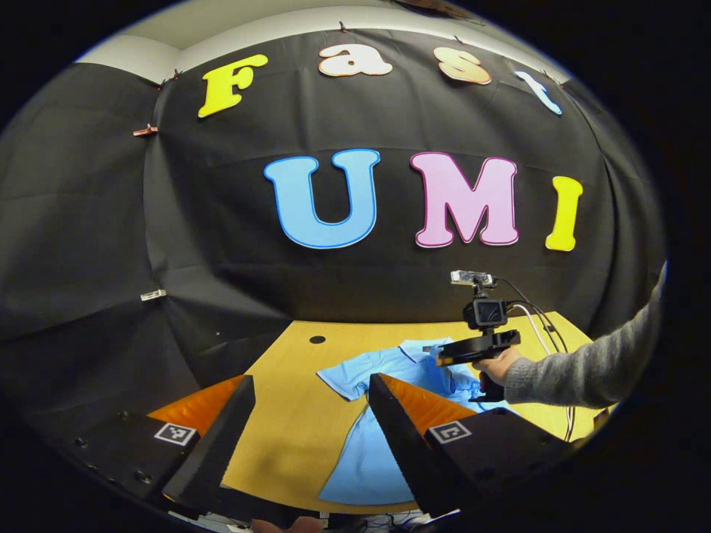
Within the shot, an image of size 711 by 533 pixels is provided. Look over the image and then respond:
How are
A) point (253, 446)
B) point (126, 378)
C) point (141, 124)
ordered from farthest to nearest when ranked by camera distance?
point (141, 124)
point (126, 378)
point (253, 446)

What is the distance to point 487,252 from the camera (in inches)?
26.58

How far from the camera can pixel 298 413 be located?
1.347ft

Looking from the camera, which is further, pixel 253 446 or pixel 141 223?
pixel 141 223

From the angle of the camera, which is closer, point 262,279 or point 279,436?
point 279,436

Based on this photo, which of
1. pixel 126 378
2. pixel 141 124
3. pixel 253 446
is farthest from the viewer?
pixel 141 124

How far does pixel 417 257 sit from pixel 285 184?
0.462 m

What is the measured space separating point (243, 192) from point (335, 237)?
331 millimetres

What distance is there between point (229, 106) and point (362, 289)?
86.8 cm

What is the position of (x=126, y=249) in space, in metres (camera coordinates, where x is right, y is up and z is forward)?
(-0.691, 0.066, 0.470)

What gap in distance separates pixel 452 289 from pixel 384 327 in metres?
0.285

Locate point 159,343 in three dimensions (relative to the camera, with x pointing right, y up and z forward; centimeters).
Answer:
(-62.7, -29.5, 54.0)

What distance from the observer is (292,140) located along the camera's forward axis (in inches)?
23.64

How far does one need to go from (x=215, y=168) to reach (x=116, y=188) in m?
0.361

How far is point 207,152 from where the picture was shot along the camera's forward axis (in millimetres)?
592

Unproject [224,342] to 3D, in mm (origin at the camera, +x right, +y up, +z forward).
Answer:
(-498, -339, 771)

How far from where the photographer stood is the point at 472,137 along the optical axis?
1.842ft

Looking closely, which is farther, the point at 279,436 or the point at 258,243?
the point at 258,243

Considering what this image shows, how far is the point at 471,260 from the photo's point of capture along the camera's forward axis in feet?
2.256

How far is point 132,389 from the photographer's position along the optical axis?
0.387 metres

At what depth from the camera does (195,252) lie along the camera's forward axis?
0.688 meters

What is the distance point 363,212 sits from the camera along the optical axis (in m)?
0.661

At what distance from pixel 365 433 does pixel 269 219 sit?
27.01 inches
